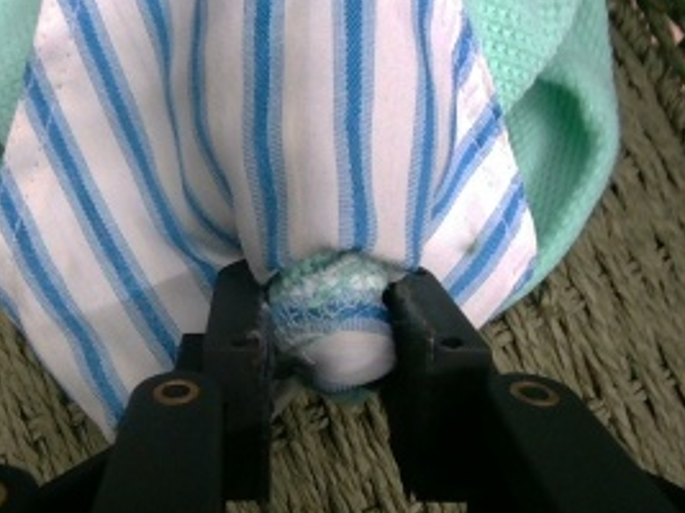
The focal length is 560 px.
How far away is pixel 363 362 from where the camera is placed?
85 millimetres

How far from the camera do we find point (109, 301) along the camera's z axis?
0.094m

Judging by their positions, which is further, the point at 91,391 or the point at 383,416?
the point at 383,416

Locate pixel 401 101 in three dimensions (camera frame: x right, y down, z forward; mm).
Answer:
(8, -23, 84)

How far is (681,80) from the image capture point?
0.546 feet

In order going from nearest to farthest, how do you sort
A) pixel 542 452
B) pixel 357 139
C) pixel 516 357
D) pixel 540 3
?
pixel 542 452, pixel 357 139, pixel 540 3, pixel 516 357

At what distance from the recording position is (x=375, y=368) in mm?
86

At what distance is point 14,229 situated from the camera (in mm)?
89

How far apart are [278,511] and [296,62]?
0.107 metres

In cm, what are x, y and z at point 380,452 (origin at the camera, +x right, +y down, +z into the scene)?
(0.9, 5.0, 14.2)

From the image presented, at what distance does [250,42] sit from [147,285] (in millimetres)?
44

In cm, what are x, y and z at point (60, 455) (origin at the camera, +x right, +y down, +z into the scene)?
(-6.8, 4.8, 12.6)

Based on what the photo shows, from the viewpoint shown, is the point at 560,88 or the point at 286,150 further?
the point at 560,88

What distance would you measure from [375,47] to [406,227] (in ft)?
0.088

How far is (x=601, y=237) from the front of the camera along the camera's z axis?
16.0 centimetres

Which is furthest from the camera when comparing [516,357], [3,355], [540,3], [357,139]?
[516,357]

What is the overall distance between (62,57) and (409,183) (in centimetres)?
6.1

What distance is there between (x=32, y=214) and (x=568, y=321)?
132 millimetres

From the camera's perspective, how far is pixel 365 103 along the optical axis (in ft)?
0.267

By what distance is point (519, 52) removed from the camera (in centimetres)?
10.2

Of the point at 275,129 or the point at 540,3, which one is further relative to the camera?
the point at 540,3

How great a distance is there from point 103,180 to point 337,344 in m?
0.049

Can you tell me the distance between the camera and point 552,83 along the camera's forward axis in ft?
0.447
